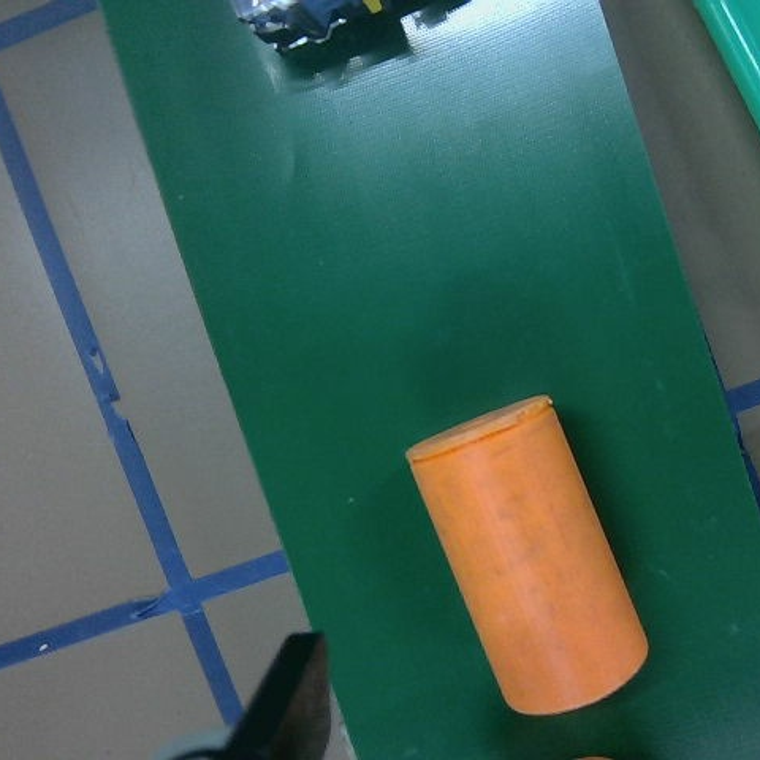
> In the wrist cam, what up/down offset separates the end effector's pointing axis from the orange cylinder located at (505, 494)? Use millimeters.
up 23
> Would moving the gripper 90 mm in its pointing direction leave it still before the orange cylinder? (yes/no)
no
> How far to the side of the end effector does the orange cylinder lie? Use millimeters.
left 8
